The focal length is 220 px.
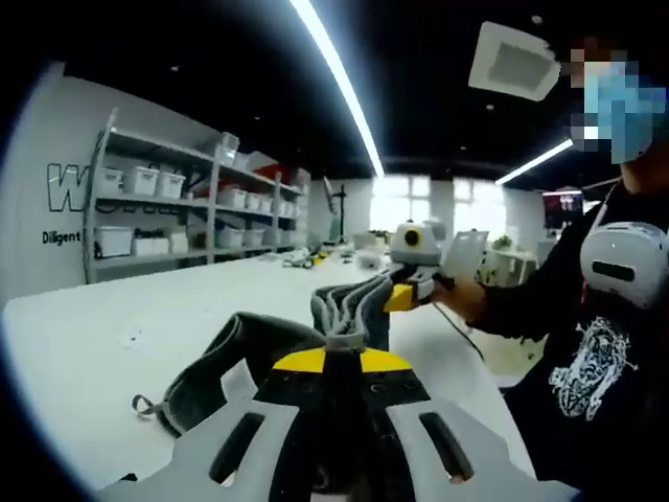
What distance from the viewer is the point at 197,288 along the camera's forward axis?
0.651 metres

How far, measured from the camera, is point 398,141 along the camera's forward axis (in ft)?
13.779

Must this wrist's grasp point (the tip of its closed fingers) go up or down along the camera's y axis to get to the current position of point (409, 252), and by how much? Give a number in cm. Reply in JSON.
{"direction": "up", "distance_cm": 4.7}

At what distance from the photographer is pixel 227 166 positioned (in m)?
2.452

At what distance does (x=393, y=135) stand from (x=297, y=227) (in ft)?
9.675

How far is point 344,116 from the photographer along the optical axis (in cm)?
331.5

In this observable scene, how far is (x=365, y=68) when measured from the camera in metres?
2.081

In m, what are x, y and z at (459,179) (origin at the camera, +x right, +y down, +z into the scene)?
(3.412, -2.002, 5.365)

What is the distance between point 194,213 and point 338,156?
369.5 cm

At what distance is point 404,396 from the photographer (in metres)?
0.065

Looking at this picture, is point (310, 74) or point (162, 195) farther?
point (310, 74)

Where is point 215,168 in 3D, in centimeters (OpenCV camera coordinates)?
(-144.6, -95.9, 219.9)

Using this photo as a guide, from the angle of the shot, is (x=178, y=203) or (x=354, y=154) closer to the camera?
(x=178, y=203)

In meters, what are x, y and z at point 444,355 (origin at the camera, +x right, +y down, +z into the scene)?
(0.185, 0.182, 0.323)

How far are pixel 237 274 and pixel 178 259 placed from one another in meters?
2.149

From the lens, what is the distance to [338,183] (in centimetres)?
628.8

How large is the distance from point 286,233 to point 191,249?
7.593ft

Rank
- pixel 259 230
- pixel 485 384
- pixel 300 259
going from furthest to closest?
pixel 259 230
pixel 300 259
pixel 485 384

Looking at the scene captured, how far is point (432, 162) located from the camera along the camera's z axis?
484.4 cm

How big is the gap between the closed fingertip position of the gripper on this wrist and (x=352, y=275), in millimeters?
947

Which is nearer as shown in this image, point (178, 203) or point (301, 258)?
point (301, 258)

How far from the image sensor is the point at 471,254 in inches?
39.60

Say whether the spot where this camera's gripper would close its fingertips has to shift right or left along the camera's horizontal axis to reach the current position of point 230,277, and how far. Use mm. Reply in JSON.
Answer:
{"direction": "left", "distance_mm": 460}

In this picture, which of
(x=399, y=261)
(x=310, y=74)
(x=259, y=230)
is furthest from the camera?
(x=259, y=230)

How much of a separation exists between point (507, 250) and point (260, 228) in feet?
17.301

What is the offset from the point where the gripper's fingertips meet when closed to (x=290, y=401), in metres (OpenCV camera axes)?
(-0.016, 0.006, -0.057)

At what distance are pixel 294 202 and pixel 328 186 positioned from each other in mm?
2947
